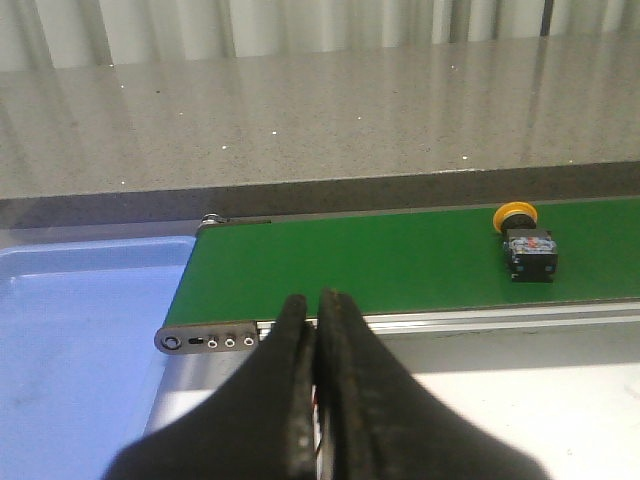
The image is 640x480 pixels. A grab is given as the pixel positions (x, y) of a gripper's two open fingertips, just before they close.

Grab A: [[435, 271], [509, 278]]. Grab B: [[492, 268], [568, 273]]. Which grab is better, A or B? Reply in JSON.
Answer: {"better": "B", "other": "finger_hits_object"}

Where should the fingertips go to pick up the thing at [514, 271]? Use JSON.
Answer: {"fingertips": [[491, 260], [563, 262]]}

